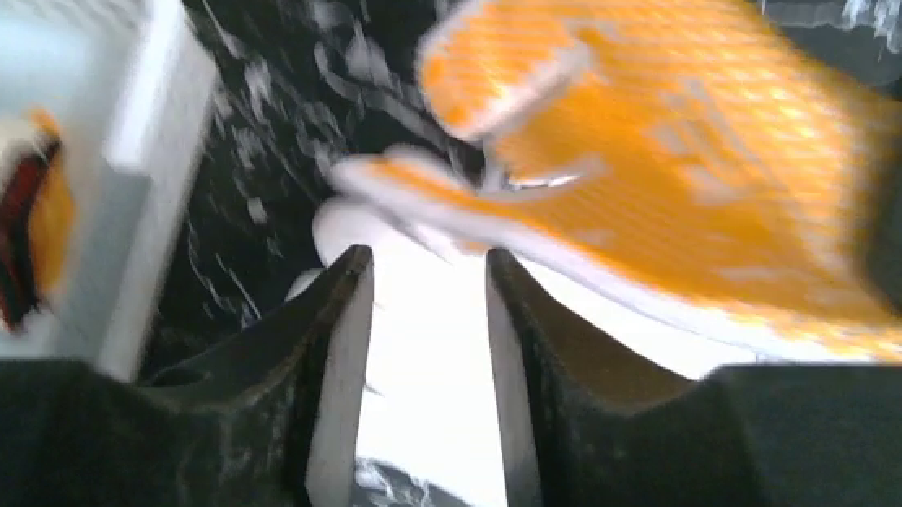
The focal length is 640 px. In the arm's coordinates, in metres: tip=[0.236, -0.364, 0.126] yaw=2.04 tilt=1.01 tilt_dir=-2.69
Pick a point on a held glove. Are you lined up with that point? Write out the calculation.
Held glove: pixel (672, 161)
Going straight down, the gripper lands at: (422, 267)
Offset right in the picture ≈ 0.049 m
Offset up in the picture ≈ 0.020 m
Picture right, in the arm's axes = (cos(yaw), sin(yaw)) = (cos(2.04), sin(2.04)) = (-0.452, 0.892)
Picture up, in the arm's axes = (-sin(yaw), cos(yaw)) = (-0.892, -0.452)
Move = offset right · picture right + offset up · picture up = 0.049 · (-0.452, 0.892) + 0.020 · (-0.892, -0.452) = (-0.040, 0.035) m
Goal = tip + move = (0.236, -0.364) + (-0.040, 0.035) = (0.196, -0.329) m
Length of the move = √((-0.040)² + 0.035²) = 0.053 m
Lined up (within 0.02 m)? 0.053 ≥ 0.02, so no
